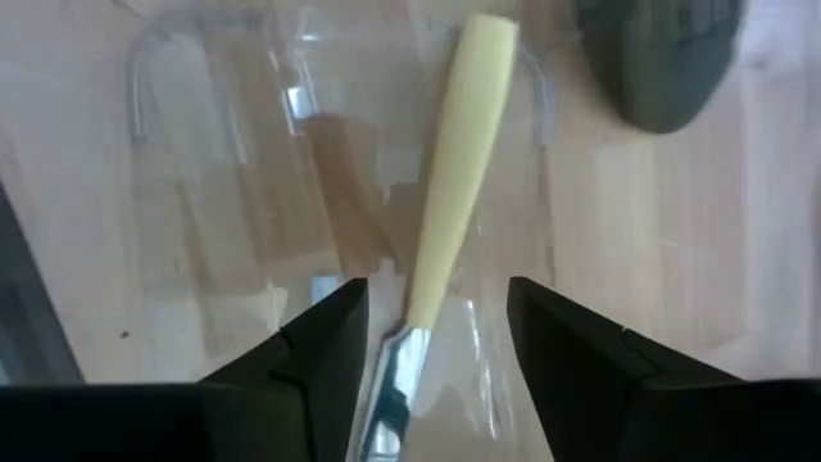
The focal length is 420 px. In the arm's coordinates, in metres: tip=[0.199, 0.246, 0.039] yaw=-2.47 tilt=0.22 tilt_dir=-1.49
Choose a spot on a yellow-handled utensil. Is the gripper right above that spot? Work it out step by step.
Yellow-handled utensil: pixel (448, 193)
Going straight down, the gripper lands at: (423, 260)
Error right in the image ≈ 0.008 m
Error up in the image ≈ 0.024 m
Image right, in the arm's axes = (cos(yaw), sin(yaw)) = (cos(-2.47), sin(-2.47)) = (-0.783, -0.622)
Image up, in the arm's axes = (-sin(yaw), cos(yaw)) = (0.622, -0.783)
Move = error right × image right + error up × image up = 0.008 × (-0.783, -0.622) + 0.024 × (0.622, -0.783) = (0.009, -0.024) m
Goal = tip + move = (0.199, 0.246) + (0.009, -0.024) = (0.208, 0.222) m
Distance to move = √(0.009² + (-0.024)²) = 0.026 m
Lined up (within 0.02 m)? 0.026 ≥ 0.02, so no
